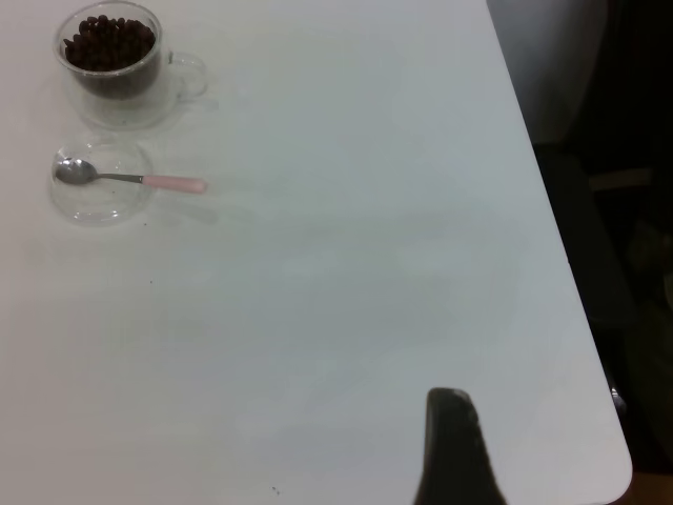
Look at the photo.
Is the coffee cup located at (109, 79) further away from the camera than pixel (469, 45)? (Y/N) N
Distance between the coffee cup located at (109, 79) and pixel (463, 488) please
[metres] around 0.515 m
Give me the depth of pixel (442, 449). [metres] around 0.099 m
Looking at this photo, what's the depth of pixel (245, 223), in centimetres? around 53.6 cm
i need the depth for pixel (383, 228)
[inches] around 21.2 in
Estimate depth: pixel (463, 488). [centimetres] around 8.9 cm
